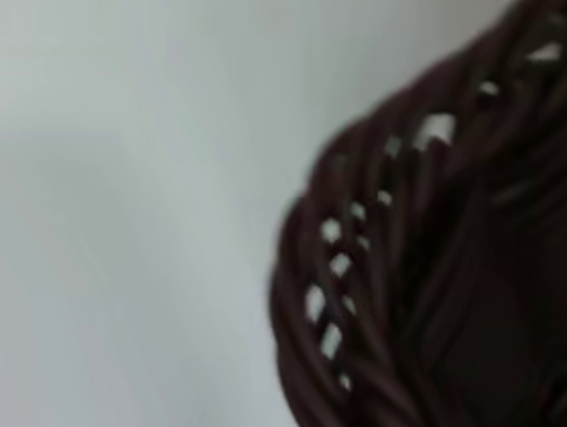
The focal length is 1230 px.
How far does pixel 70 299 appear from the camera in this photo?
27.0cm

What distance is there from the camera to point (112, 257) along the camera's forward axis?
271mm

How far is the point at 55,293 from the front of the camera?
0.888ft

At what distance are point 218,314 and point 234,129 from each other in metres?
0.042

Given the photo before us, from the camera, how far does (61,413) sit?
26.4 centimetres

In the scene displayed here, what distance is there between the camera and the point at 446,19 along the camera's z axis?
0.916ft

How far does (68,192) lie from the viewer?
276mm

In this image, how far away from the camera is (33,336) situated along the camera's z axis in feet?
0.882

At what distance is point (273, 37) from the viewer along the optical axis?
0.281 metres

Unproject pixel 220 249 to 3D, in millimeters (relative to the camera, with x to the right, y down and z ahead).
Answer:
(-14, 8, 270)

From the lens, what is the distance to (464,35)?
278 millimetres

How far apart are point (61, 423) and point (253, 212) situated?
6.1 cm

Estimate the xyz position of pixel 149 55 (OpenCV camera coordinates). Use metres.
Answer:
(-0.031, -0.036, 0.282)

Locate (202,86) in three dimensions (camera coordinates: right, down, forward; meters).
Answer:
(-0.019, -0.029, 0.279)
